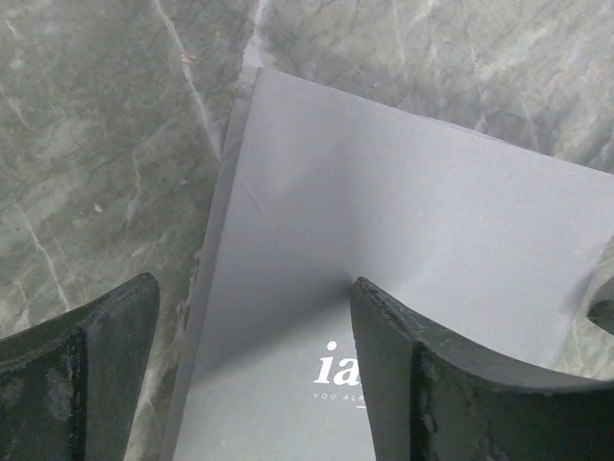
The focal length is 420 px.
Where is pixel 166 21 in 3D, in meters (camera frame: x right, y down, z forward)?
(-0.052, -0.077, 0.148)

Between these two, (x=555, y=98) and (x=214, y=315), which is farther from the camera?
(x=555, y=98)

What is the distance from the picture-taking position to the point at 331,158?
0.439 ft

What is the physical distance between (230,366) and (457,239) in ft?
0.31

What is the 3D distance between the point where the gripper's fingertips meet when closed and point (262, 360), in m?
0.03

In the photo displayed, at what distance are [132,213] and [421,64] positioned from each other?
0.13 metres

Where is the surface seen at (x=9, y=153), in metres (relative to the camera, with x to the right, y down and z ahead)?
(-0.110, -0.029, 0.142)

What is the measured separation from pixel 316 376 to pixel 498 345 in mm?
79

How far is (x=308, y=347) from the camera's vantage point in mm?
150

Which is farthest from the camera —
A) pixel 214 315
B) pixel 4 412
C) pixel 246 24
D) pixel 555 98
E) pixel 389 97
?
pixel 555 98

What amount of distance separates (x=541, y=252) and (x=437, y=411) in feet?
0.40

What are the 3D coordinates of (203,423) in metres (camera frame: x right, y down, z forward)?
(-0.037, 0.069, 0.145)

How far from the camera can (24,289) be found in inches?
6.06

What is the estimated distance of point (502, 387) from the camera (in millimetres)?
55

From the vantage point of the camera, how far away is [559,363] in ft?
0.78

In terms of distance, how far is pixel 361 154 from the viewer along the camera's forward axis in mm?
137

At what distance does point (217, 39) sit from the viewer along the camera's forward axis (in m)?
0.15

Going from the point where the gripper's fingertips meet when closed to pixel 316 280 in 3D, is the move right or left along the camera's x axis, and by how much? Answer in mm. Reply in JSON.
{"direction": "right", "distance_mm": 22}

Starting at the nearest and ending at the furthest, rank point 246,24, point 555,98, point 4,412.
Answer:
point 4,412 < point 246,24 < point 555,98

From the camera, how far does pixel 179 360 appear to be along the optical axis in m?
0.18

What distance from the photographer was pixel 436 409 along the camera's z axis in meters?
0.07

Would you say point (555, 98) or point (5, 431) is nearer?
point (5, 431)

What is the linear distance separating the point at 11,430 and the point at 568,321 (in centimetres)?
20.0

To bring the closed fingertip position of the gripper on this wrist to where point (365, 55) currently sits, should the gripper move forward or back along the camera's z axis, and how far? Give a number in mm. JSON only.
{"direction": "forward", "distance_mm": 23}

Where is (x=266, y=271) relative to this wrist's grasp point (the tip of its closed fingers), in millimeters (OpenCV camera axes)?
(6, -5, -12)

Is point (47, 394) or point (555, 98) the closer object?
point (47, 394)

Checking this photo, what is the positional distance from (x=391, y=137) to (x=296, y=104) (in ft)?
0.11
